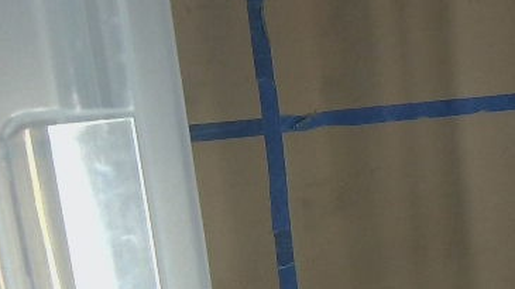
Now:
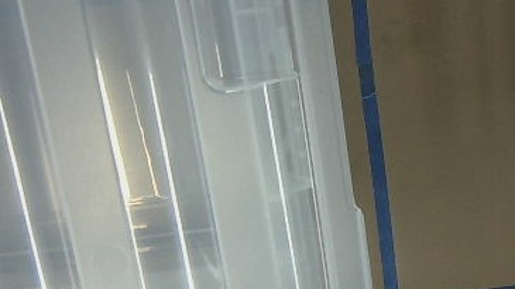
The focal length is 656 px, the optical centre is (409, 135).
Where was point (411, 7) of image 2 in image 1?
[336, 167]
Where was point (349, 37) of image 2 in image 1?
[264, 200]
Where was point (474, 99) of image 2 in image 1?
[408, 267]
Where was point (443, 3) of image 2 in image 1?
[374, 163]
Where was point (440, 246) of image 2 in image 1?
out of view
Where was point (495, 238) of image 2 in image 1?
out of view
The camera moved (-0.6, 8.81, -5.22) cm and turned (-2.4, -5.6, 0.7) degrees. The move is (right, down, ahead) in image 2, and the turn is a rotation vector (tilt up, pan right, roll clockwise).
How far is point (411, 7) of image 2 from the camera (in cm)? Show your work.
Match in image 1: (336, 167)
Lens distortion: small
With the camera's turn undone = (336, 167) rotated by (2.4, 5.6, -0.7) degrees = (401, 140)
Shift in y = 140 − 7 = 133 px
Pixels from centre = 140 − 135 = 5 px
Depth = (focal length × move down − pixels from centre × move ahead) ÷ shift = (656 × 8.81 − 5 × (-5.22)) ÷ 133 = (5779.36 − (-26.1)) ÷ 133 = 5805.46 ÷ 133 = 43.7 cm
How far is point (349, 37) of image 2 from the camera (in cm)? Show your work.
Match in image 1: (264, 200)
Lens distortion: small
With the camera's turn undone = (264, 200) rotated by (2.4, 5.6, -0.7) degrees = (331, 173)
Shift in y = 173 − 37 = 136 px
Pixels from centre = 173 − 135 = 38 px
Depth = (focal length × move down − pixels from centre × move ahead) ÷ shift = (656 × 8.81 − 38 × (-5.22)) ÷ 136 = (5779.36 − (-198.36)) ÷ 136 = 5977.72 ÷ 136 = 44.0 cm
